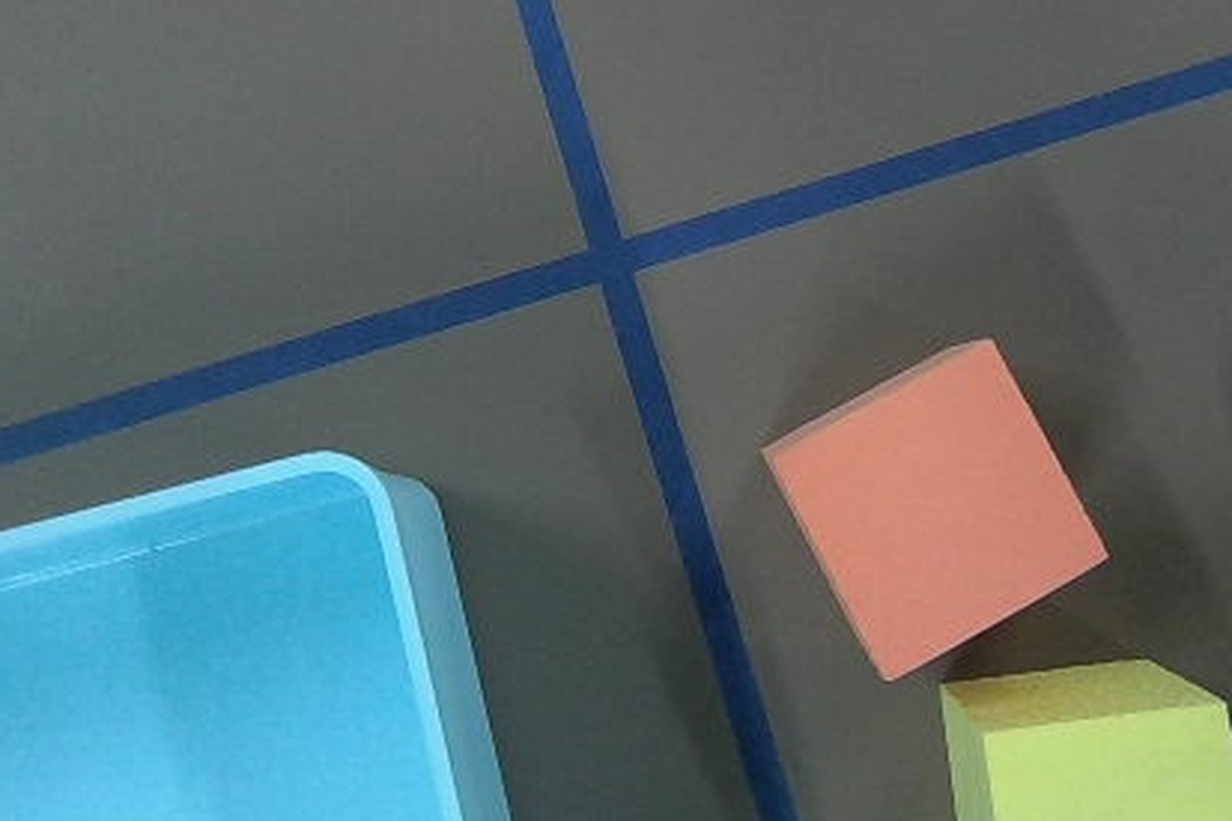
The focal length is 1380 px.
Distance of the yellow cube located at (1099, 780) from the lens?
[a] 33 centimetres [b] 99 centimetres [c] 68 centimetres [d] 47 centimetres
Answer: a
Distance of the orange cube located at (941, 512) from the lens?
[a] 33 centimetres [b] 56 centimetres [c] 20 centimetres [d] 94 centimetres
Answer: a
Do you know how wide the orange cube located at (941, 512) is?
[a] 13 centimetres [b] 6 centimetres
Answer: b
